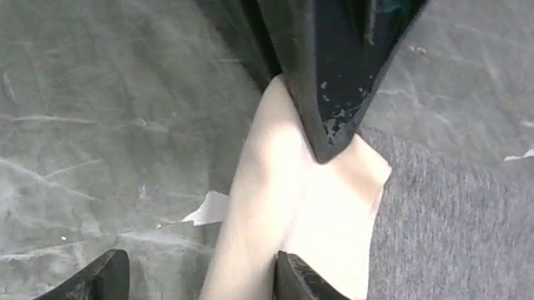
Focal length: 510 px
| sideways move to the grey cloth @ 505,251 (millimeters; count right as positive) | +114 |
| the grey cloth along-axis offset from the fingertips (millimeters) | 29 |
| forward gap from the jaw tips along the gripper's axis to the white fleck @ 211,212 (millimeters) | 24 |
